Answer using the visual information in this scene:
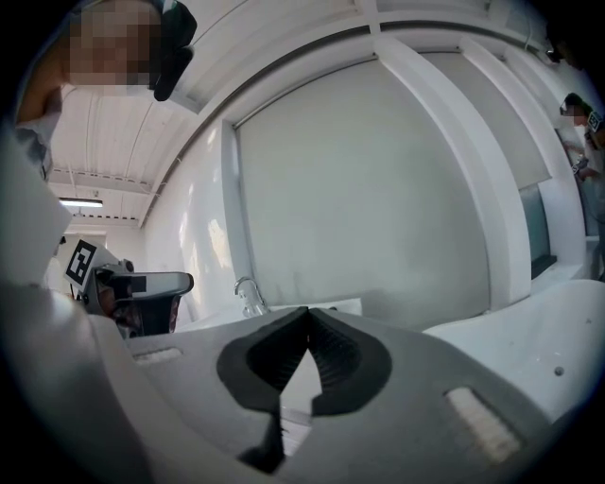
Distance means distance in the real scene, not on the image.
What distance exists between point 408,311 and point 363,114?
1.299 metres

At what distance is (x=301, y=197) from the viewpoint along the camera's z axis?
933mm

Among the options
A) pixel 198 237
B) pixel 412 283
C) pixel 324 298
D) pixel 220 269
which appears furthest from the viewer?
pixel 198 237

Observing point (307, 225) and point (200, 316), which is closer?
point (307, 225)

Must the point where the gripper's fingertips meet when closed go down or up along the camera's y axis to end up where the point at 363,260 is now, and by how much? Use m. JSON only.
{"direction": "down", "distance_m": 0.069}

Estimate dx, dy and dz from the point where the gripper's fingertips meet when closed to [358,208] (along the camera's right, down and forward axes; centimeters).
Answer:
(32.7, -23.1, 68.5)

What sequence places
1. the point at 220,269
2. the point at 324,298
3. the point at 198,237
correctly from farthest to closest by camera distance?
the point at 198,237, the point at 220,269, the point at 324,298

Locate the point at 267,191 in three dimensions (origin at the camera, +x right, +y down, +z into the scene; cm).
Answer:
(-28.1, -36.4, 104.6)

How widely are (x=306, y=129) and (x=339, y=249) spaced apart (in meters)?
0.926

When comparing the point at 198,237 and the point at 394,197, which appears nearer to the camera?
the point at 394,197

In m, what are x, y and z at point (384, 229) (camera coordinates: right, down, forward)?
(0.448, -0.054, 0.733)

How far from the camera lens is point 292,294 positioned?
93.3cm

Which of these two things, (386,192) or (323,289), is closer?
(386,192)

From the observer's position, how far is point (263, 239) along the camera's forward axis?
1.041 meters

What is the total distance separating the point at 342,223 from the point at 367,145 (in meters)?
0.535

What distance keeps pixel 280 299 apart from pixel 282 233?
46.6 centimetres

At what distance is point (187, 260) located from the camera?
125.9cm

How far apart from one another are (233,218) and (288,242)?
0.497 metres

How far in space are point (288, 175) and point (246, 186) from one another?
417 millimetres

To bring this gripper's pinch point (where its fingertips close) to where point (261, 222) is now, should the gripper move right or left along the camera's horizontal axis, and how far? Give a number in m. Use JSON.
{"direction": "left", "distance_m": 0.314}

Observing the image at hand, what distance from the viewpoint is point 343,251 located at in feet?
2.679

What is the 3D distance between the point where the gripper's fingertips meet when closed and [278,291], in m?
0.946

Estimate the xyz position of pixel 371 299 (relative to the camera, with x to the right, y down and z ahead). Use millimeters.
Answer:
(388, 347, 744)

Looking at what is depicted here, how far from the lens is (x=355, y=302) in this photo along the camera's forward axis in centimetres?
61.0

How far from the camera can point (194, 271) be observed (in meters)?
1.195

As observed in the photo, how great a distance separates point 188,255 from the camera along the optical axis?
1.249 meters

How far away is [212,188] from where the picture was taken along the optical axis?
108.7 centimetres
